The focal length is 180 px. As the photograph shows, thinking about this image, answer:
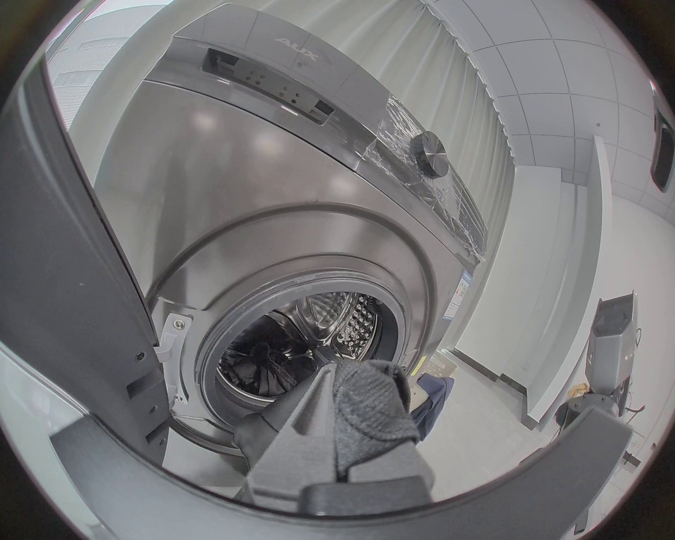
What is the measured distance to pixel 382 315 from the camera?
318mm

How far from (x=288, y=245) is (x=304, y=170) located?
67 mm

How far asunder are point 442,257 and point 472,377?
2.289m

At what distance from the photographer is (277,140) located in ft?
0.397

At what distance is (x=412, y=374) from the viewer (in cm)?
35.8

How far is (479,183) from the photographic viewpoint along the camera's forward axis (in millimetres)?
1268

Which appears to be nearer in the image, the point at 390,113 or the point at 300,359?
the point at 390,113

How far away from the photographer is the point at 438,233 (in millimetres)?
242

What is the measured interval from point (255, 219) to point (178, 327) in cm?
12.5

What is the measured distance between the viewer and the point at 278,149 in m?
0.124

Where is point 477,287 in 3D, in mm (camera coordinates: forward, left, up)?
(1911, -1736, -222)

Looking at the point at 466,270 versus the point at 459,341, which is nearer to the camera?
the point at 466,270

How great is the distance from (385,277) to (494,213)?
2.246 meters

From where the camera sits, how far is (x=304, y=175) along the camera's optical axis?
0.460 ft

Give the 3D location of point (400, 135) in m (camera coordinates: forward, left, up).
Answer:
(0.163, -0.068, 0.144)

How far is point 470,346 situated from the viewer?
1.884m

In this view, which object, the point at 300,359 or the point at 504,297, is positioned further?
the point at 504,297

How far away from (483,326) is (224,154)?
2.656 meters

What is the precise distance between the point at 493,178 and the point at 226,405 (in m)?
2.423

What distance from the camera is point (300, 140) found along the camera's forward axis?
0.128m

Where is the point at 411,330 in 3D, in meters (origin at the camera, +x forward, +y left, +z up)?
(0.304, -0.134, -0.110)

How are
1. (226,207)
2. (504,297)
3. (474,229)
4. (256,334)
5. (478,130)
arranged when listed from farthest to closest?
(504,297), (478,130), (256,334), (474,229), (226,207)

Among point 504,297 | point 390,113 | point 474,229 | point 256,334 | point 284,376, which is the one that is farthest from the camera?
point 504,297
